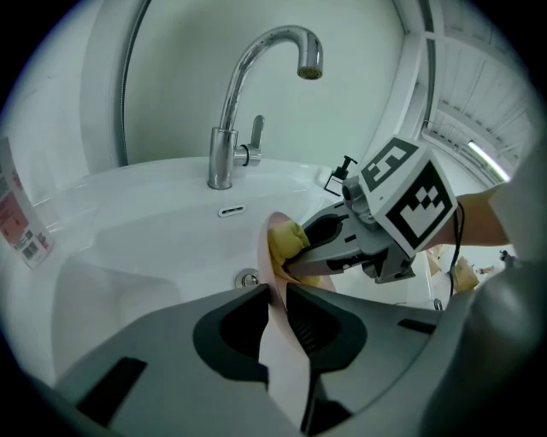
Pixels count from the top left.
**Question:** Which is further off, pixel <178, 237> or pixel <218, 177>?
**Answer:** Pixel <218, 177>.

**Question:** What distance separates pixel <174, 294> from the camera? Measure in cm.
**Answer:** Approx. 17.8cm.

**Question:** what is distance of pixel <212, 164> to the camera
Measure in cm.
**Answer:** Approx. 20.1cm.

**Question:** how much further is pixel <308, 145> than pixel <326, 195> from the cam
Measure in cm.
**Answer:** Approx. 16.9cm.

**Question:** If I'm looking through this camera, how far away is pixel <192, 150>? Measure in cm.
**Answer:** Approx. 32.5cm.

